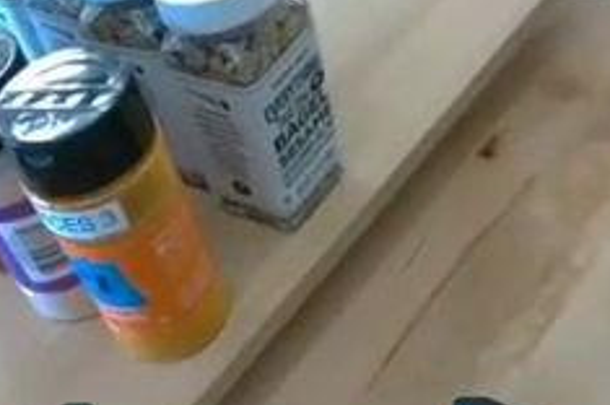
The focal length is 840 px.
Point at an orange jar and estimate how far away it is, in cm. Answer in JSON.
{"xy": [73, 120], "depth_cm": 23.5}
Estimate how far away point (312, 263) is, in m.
0.323
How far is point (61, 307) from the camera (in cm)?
33.1
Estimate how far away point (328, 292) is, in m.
0.367
